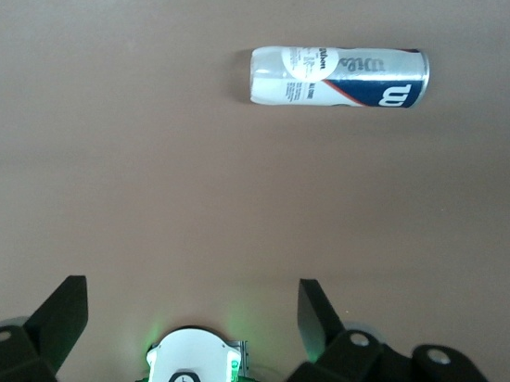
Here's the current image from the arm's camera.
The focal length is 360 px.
Q1. Before I do anything, I need to know how wide the Wilson ball can is.
A1. approximately 69 mm

Q2. How far does the camera sit from the Wilson ball can?
A2. approximately 436 mm

Q3. I'd like the real length of the Wilson ball can, please.
A3. approximately 215 mm

